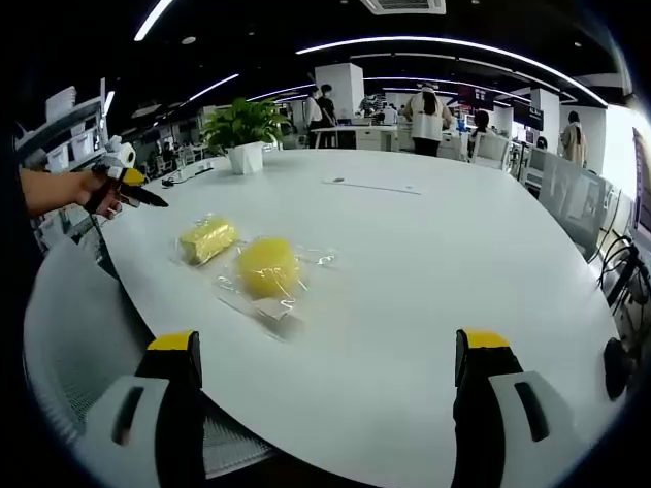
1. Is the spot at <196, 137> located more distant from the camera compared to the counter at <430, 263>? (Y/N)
Y
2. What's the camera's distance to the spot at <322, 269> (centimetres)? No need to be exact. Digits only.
30
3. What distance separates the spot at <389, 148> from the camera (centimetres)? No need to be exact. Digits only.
313
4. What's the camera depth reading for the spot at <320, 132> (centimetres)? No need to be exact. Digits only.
330
